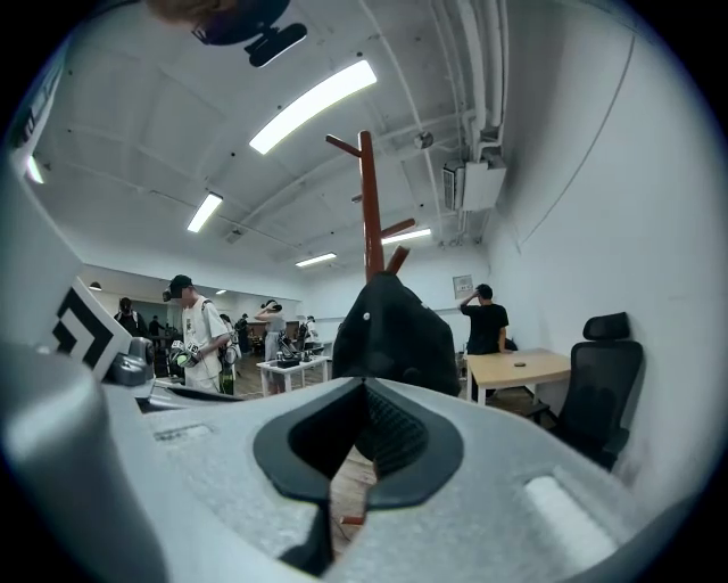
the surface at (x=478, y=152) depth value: 1.32m
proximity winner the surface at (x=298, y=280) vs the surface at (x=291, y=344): the surface at (x=291, y=344)
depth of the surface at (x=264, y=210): 2.94m
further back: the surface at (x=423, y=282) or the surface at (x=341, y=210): the surface at (x=423, y=282)
